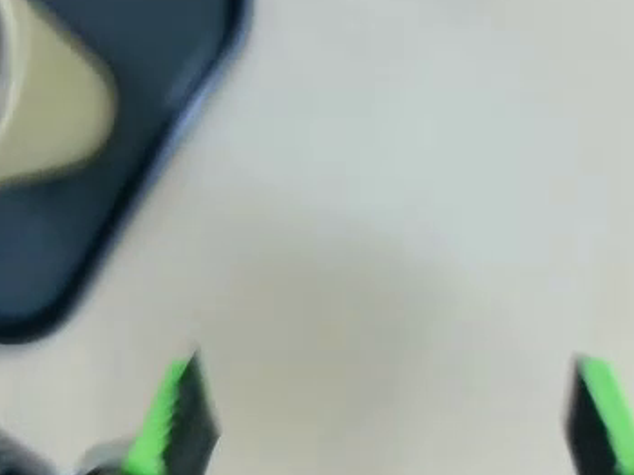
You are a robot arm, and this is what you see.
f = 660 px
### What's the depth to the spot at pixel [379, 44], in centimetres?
roughly 33 centimeters

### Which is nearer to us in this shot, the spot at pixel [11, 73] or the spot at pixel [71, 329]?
the spot at pixel [11, 73]

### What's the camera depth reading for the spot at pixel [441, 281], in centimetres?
roughly 35 centimeters

